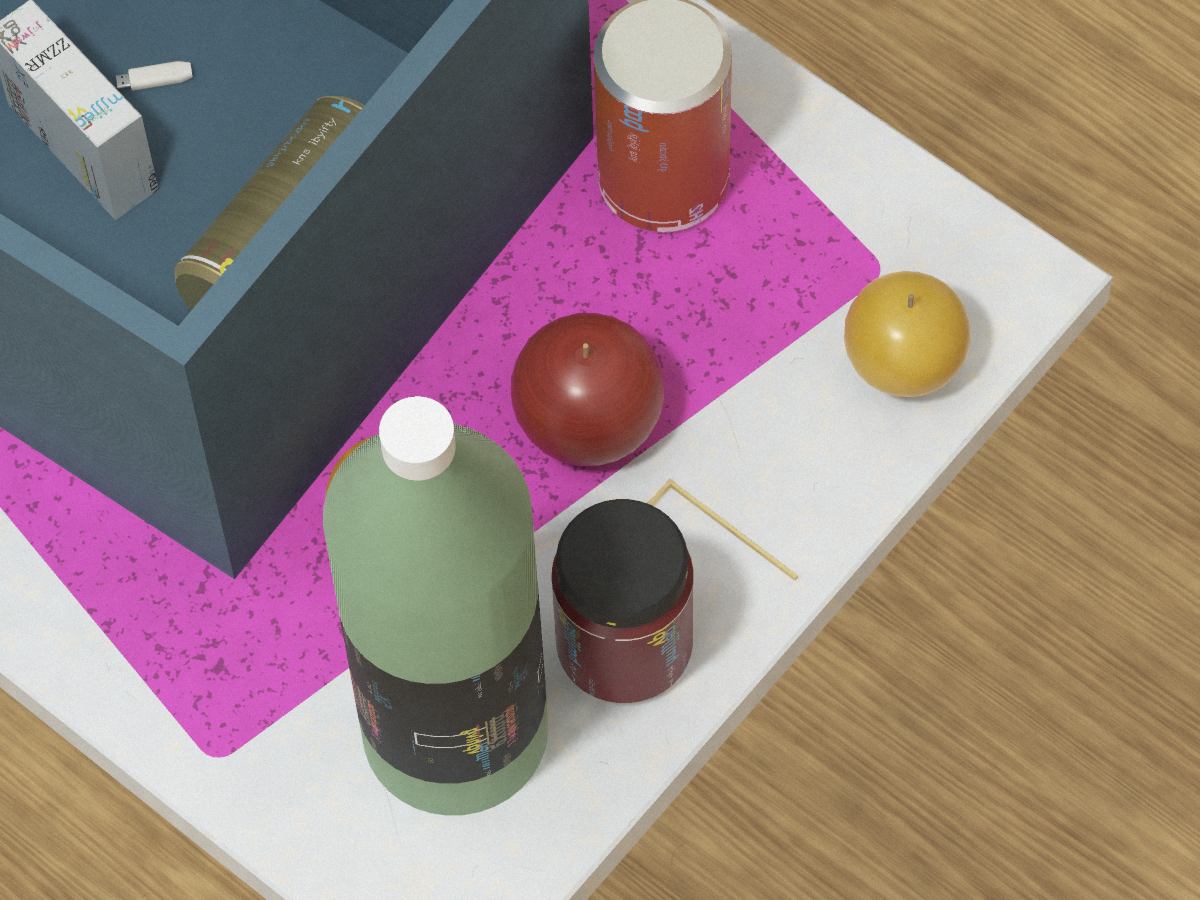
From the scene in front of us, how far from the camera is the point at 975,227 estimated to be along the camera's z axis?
2.01m

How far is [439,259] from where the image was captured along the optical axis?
6.368 ft

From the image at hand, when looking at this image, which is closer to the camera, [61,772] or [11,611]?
[11,611]

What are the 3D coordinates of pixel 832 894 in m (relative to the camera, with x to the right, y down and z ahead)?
(0.159, 0.305, 2.757)

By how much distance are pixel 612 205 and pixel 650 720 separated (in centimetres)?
27.5

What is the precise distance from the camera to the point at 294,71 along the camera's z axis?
6.752 feet

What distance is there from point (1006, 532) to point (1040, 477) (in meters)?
0.05

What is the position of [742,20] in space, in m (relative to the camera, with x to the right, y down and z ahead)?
(0.109, -0.329, 3.077)

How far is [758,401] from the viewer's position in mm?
1972

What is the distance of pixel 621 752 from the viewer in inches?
74.40

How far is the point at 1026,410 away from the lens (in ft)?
9.59

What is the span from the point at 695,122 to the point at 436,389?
0.613 feet

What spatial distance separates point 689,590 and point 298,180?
0.29m

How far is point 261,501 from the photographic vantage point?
6.259 feet

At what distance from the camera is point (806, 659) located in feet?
9.31

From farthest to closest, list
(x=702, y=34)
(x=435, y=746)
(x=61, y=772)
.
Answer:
(x=61, y=772), (x=702, y=34), (x=435, y=746)
